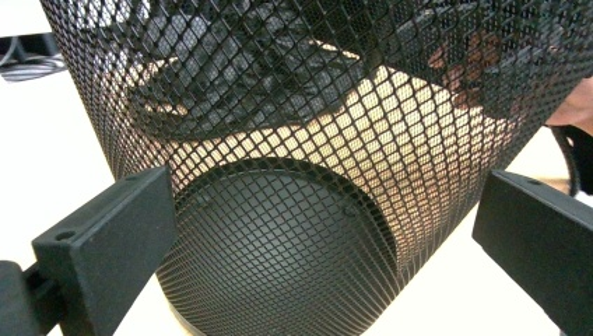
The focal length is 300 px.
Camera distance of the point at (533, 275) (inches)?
Estimated at 2.9 in.
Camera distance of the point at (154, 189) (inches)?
Estimated at 3.1 in.
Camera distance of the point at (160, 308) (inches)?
Estimated at 8.1 in.
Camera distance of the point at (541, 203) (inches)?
Estimated at 2.7 in.
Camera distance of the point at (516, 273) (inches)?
Estimated at 3.1 in.
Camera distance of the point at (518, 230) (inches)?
Estimated at 3.0 in.
